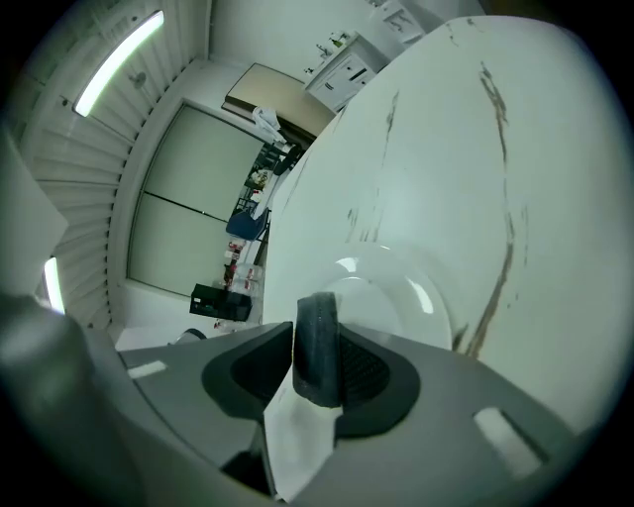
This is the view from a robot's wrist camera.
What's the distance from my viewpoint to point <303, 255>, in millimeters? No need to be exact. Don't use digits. Two hundred thirteen millimetres
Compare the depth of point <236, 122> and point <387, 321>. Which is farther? Point <236, 122>
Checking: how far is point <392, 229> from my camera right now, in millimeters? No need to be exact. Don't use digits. One hundred eleven millimetres
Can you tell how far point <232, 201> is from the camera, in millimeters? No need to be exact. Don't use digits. Two thousand six hundred sixty-two millimetres
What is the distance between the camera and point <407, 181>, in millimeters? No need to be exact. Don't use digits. One hundred eight millimetres
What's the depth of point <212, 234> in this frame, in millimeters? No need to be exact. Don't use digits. Two thousand six hundred thirty-two millimetres
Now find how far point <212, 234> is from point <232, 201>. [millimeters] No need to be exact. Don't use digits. Seven hundred fifty-two millimetres
